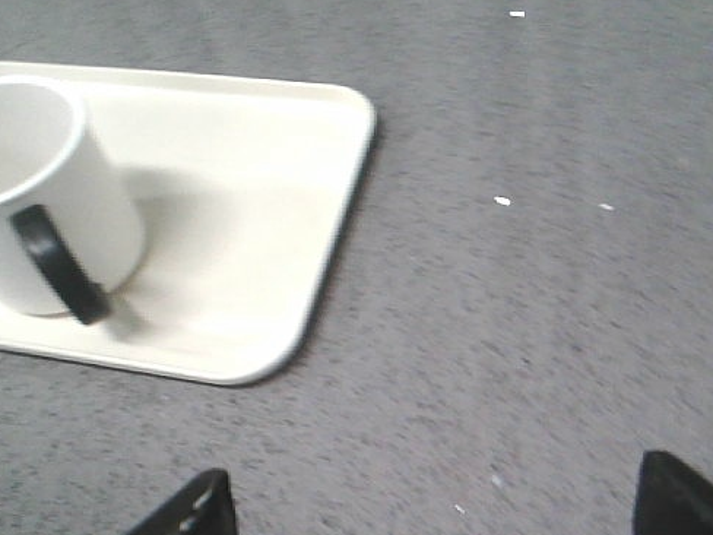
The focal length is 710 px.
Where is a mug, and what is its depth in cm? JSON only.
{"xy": [56, 228], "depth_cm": 32.0}
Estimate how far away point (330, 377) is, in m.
0.350
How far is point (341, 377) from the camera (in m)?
0.349
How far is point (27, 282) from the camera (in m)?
0.357
